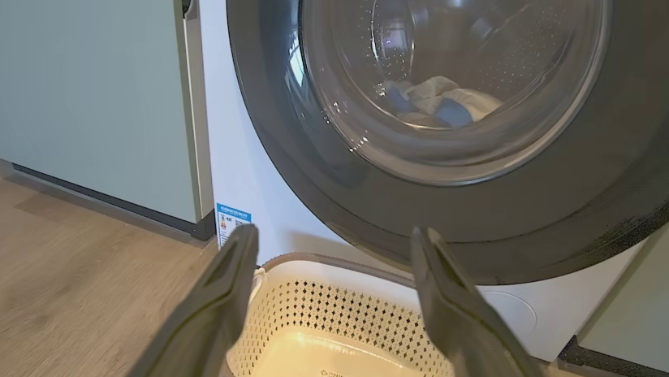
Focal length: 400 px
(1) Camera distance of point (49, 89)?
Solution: 677 millimetres.
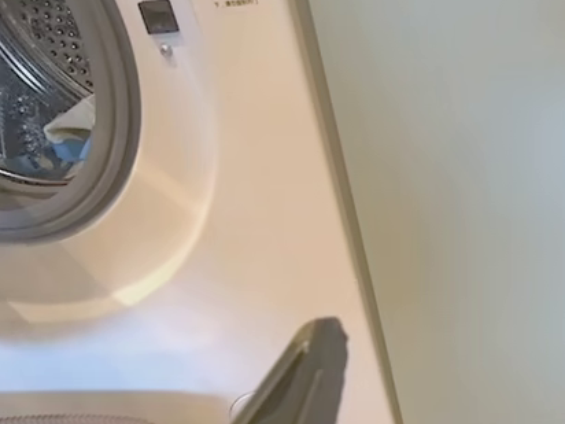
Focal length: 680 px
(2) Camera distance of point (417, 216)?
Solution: 494 millimetres.
